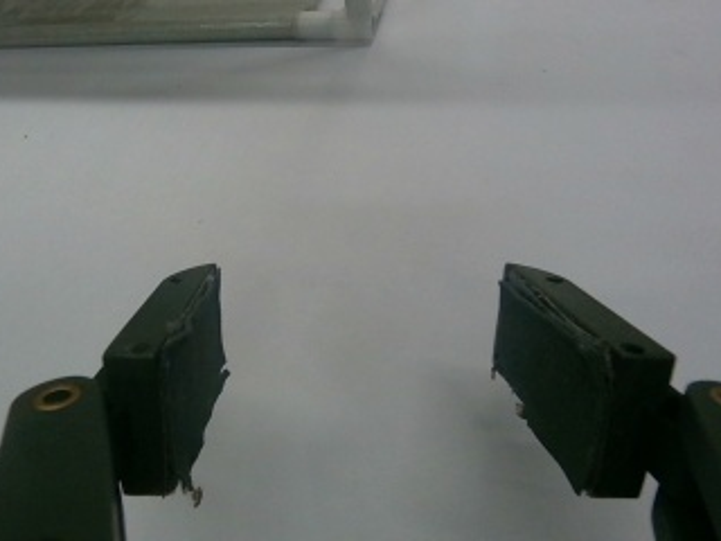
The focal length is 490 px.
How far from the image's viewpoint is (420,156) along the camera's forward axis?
0.18 metres

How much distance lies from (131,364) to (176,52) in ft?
0.71

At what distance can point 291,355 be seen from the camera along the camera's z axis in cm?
14.0

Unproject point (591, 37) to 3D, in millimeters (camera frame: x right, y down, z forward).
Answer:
(91, -93, 202)

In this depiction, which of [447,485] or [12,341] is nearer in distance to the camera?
[447,485]

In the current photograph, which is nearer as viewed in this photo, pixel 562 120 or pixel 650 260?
pixel 650 260

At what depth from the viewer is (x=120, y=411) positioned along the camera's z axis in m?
0.07

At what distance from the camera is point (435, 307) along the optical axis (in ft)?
0.47

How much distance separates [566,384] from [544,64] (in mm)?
158

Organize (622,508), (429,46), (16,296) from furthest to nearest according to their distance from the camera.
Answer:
(429,46), (16,296), (622,508)

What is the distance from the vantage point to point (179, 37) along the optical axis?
0.23 m

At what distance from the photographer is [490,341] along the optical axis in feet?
0.45

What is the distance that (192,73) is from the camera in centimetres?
22.2

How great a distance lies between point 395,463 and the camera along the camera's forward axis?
0.12 meters

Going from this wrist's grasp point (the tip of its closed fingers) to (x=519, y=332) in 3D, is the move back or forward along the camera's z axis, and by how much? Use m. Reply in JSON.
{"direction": "back", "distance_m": 0.021}

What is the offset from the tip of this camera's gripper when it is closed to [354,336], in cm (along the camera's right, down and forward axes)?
(-0.1, 1.3, 2.8)

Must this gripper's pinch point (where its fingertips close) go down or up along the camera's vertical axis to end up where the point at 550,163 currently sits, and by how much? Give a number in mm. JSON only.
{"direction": "up", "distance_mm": 42}

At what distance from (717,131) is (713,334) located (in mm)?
76

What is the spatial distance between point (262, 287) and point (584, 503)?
0.10 metres

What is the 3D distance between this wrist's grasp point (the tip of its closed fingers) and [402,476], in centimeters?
4.6

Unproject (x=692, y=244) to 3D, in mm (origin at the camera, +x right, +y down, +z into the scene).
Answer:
(93, -7, 147)

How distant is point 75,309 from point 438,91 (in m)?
0.16

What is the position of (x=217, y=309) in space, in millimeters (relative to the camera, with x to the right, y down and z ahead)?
(-28, 8, 92)

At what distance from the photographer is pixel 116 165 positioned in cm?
19.3

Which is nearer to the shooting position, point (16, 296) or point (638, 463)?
point (638, 463)

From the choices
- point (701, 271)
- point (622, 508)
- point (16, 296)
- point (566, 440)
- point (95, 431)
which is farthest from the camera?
point (16, 296)

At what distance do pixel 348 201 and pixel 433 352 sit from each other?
0.06m
